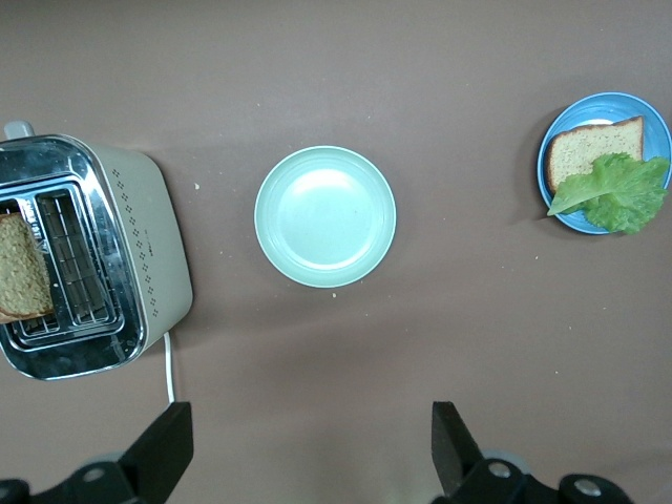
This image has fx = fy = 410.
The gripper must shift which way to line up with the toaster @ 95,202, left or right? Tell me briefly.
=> The toaster @ 95,202? left.
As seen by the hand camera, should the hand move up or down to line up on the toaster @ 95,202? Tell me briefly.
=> Move the hand up.
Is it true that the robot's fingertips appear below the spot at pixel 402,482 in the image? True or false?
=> False.
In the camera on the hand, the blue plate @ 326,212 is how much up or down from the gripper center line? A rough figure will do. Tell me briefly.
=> The blue plate @ 326,212 is 9 cm up.
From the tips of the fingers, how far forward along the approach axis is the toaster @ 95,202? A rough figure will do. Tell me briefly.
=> The toaster @ 95,202: 25 cm.
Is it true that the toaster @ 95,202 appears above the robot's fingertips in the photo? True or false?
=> True.
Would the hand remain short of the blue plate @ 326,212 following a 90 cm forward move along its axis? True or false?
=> false
